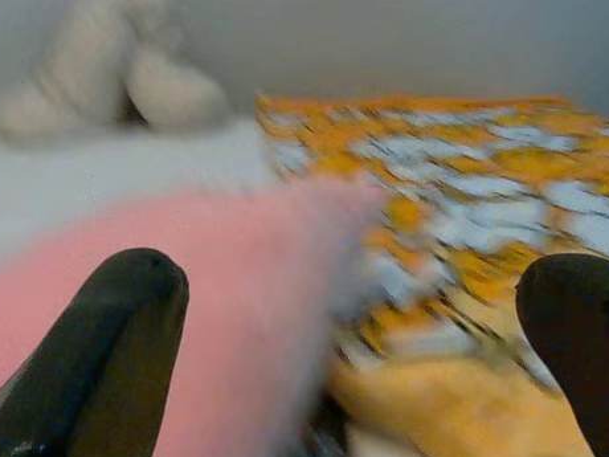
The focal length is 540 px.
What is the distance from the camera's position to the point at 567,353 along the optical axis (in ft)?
0.297

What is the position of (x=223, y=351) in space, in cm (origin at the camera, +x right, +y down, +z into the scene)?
(-3.5, 5.3, 23.3)

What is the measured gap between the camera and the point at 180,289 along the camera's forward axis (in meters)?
0.102

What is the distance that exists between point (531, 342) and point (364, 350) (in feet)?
0.924

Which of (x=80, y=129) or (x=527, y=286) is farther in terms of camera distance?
(x=80, y=129)

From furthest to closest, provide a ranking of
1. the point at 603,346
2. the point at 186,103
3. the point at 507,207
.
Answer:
the point at 186,103 > the point at 507,207 > the point at 603,346

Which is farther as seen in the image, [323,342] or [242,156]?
[242,156]

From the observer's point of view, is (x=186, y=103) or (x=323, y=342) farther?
(x=186, y=103)

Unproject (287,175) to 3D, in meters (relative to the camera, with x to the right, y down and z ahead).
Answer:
(-0.025, -0.078, 0.807)

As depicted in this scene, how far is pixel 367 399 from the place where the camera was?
32.4 cm

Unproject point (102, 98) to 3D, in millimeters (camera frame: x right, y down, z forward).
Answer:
(-400, -257, 1079)

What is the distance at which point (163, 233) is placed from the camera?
306mm

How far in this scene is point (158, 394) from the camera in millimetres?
88

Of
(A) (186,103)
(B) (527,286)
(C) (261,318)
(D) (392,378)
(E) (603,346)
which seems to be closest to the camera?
(E) (603,346)

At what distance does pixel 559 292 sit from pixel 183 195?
1.007ft

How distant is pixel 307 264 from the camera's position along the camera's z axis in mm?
315

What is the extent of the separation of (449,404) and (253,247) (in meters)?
0.144

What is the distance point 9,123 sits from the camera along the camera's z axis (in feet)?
3.418

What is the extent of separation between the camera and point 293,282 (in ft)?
0.968

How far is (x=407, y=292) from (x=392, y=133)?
606 mm

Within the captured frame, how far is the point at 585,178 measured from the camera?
769 mm

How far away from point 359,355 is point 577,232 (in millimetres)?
366

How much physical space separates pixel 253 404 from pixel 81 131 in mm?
976
